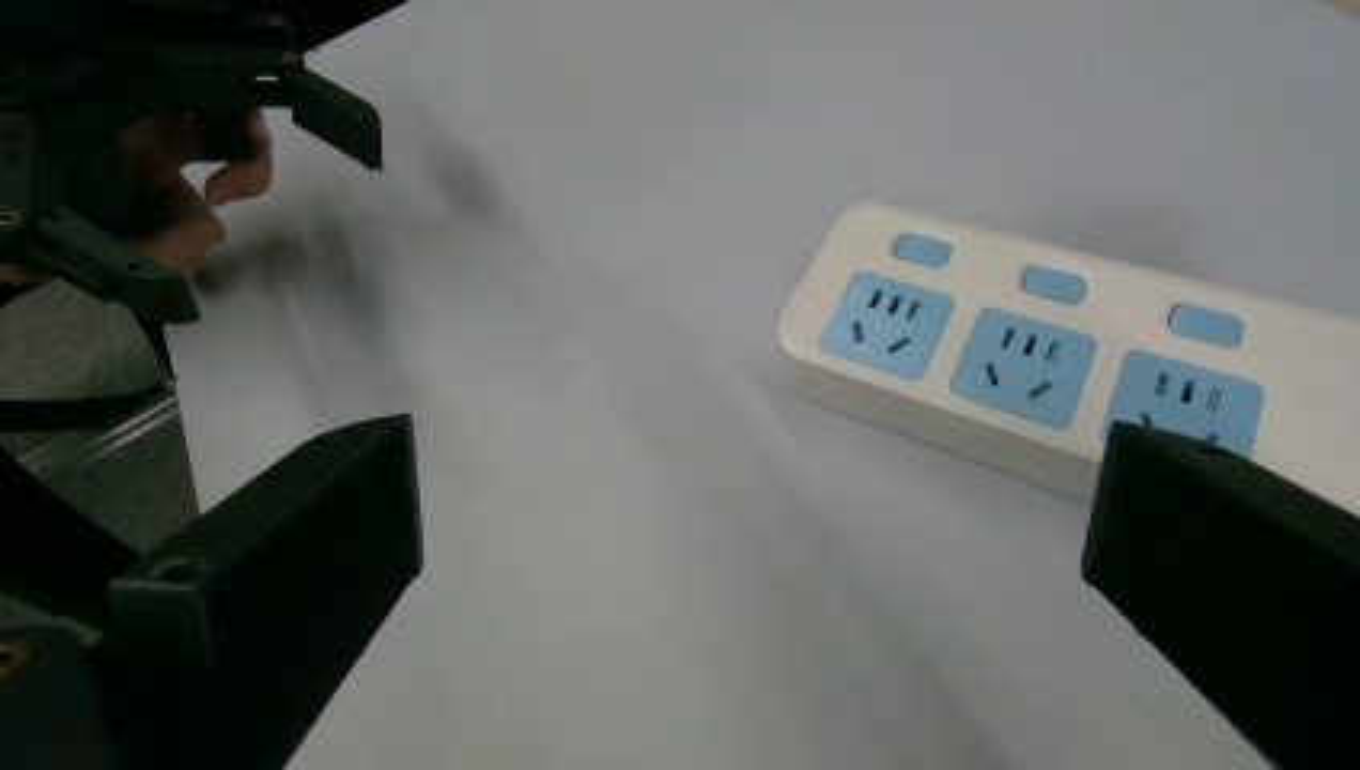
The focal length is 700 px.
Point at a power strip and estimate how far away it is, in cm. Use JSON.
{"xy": [989, 341], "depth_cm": 21.2}
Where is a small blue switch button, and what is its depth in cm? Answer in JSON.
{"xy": [922, 248], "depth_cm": 23.5}
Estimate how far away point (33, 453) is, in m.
1.228
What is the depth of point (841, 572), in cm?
21.7
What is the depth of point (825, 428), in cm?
24.2
